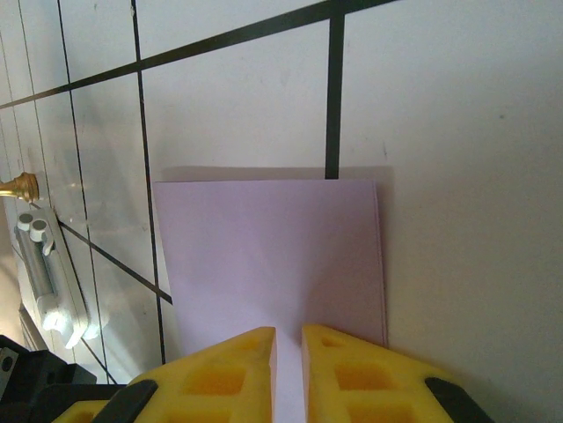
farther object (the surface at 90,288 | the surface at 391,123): The surface at 90,288
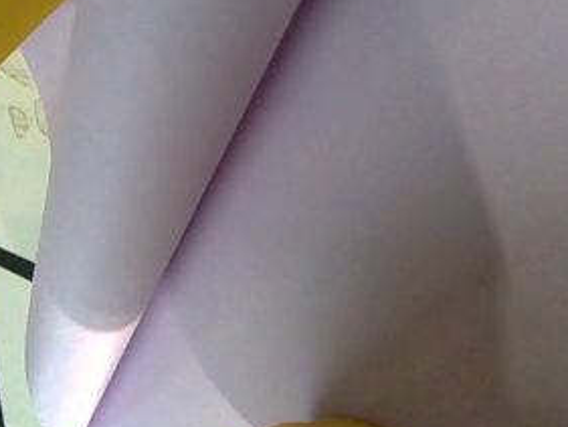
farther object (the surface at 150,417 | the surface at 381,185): The surface at 150,417
